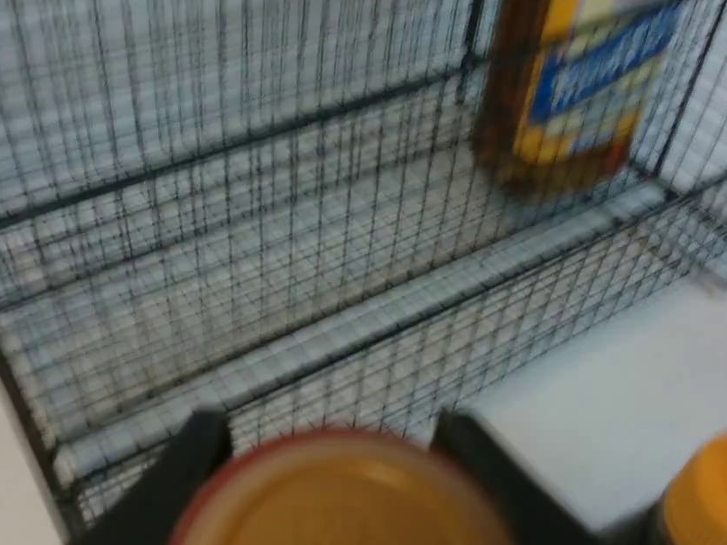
**What's the length of the vector from the point at <647, 312> to the point at <649, 102>, in cm? Format: JSON**
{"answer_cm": 11.2}

**Which is closer: the point at <452, 503>, the point at <647, 312>? Format: JSON**
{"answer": "point at <452, 503>"}

**Quick check: how far is the point at <575, 226> from the point at <452, 503>, in cm? Format: JSON**
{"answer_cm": 42.7}

**depth from camera for the point at <633, 9>
Measure in cm. Format: JSON**
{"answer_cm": 35.5}

**In the actual world, the point at <620, 325> is how far from the point at <633, 9>, in cm? Format: JSON**
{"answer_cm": 16.4}

**Now determine: the point at <287, 183> or the point at <649, 102>, which is farther from the camera? Format: JSON**
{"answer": "point at <287, 183>"}

**I'd like the distance from the camera to the point at <620, 325>. Measure in cm. Format: JSON**
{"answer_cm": 43.1}

